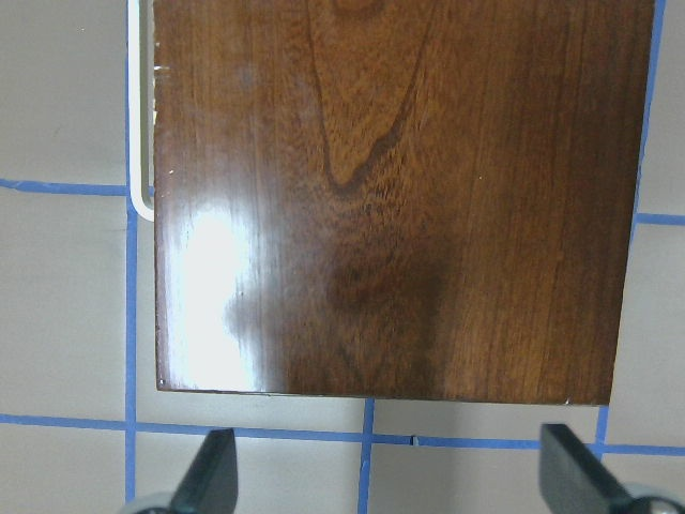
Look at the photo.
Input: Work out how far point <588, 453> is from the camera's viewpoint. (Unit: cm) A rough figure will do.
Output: 13 centimetres or so.
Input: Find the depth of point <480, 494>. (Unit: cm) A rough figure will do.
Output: Roughly 52 centimetres.
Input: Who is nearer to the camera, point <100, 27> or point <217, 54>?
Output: Point <217, 54> is closer.
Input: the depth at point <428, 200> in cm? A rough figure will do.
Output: 27 centimetres, roughly.
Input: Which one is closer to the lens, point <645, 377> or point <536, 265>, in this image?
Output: Point <536, 265> is the nearer one.
